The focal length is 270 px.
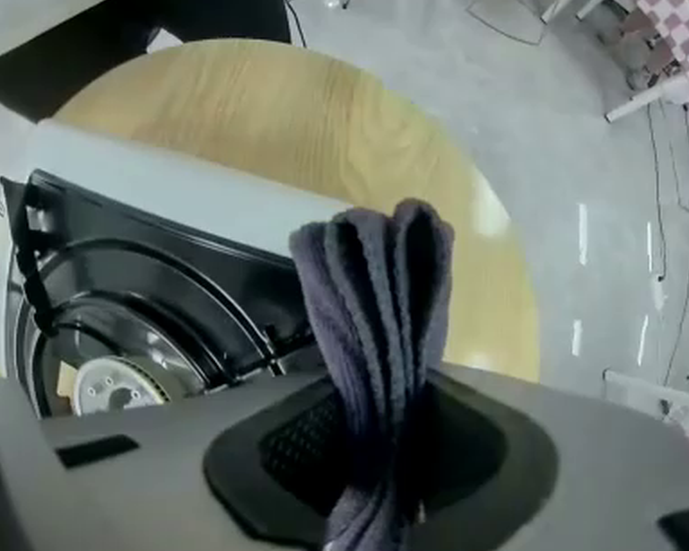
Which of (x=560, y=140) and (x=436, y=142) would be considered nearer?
(x=436, y=142)

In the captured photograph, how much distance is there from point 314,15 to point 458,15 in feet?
2.397

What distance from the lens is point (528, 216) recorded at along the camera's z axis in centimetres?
96.8

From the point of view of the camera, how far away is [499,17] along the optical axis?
2.925ft

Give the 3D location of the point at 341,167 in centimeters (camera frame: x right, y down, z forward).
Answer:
(-0.3, -8.3, 19.9)

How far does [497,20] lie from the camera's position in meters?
0.894

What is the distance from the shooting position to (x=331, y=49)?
0.895 m

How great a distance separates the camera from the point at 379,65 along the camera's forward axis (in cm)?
90.5

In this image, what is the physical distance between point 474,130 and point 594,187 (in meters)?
0.762

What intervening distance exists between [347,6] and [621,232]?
1.852 m

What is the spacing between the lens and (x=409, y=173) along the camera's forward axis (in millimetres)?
203

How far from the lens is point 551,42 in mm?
914

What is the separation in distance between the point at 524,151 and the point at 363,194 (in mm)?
1184

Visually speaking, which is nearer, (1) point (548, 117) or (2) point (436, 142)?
(2) point (436, 142)

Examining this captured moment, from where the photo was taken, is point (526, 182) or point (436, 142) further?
point (526, 182)

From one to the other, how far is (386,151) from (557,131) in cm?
138.4

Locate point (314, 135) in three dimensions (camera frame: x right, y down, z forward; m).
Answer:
(-0.026, -0.109, 0.195)

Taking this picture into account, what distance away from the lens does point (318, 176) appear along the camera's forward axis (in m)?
0.199

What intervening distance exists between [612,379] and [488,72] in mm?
1696

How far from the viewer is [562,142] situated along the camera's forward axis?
3.146 feet

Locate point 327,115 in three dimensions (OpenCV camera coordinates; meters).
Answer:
(-0.017, -0.127, 0.194)
